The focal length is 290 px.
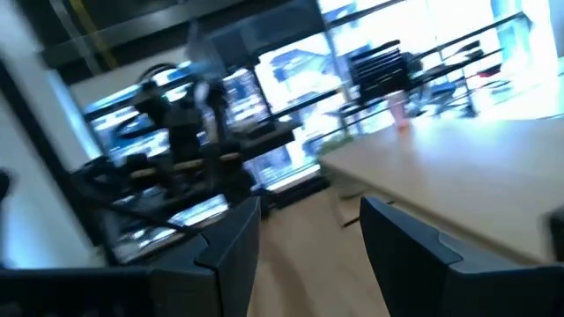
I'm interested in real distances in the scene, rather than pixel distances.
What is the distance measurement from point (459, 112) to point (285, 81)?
217.1 cm

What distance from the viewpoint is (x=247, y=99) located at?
307.3cm

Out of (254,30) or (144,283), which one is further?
(254,30)

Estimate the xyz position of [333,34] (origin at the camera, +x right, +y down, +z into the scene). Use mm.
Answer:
(516, -1382, 3159)

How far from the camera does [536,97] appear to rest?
3.029 metres

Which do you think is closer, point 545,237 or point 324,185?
point 545,237

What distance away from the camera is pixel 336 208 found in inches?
25.13

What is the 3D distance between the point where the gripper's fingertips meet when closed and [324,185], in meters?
0.680

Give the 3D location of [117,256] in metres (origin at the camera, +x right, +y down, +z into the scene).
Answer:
(-0.419, 0.242, 0.697)

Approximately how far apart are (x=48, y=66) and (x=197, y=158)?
10.379ft

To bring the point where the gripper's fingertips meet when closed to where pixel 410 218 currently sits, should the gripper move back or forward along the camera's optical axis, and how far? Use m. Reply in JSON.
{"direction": "back", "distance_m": 0.025}

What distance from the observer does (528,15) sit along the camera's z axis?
3.333 metres

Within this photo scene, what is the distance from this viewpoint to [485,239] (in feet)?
0.596

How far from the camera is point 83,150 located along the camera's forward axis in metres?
2.420

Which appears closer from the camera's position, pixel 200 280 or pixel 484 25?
pixel 200 280

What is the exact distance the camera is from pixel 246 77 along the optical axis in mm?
3035

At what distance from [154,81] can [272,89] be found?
2.760m

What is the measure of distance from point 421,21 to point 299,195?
3438 mm

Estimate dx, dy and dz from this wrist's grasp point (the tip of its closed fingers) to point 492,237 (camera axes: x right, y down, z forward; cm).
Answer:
(11.9, 3.1, 7.0)

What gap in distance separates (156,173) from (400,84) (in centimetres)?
236.4

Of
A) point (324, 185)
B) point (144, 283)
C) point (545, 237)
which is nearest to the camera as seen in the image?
point (144, 283)

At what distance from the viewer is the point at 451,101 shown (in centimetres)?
351.8

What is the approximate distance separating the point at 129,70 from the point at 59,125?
82.1 cm

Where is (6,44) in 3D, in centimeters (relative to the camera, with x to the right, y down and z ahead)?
(-220.0, -89.6, 221.6)

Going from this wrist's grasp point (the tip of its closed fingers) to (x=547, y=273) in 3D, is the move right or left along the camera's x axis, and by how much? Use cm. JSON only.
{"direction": "right", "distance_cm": 2.5}

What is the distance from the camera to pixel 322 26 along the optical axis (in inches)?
123.51

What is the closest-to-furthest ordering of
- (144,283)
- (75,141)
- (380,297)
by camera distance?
(144,283) < (380,297) < (75,141)
